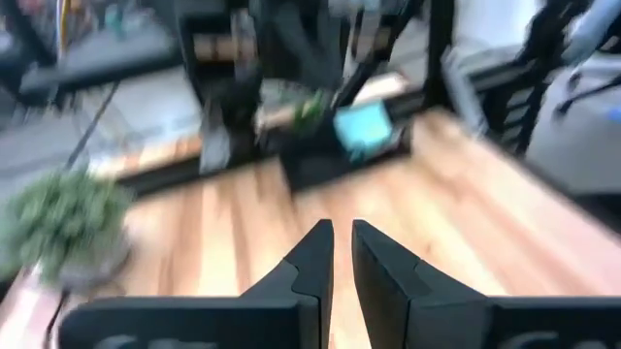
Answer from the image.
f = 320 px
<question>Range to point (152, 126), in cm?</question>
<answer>254.8 centimetres</answer>
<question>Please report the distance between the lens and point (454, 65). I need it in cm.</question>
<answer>52.0 centimetres</answer>
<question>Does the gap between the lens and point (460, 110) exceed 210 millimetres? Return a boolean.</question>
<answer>True</answer>
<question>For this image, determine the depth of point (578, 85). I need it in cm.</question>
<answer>203.1 centimetres</answer>
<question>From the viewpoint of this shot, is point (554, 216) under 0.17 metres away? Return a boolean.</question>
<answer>False</answer>
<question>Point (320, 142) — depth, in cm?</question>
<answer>51.5 centimetres</answer>
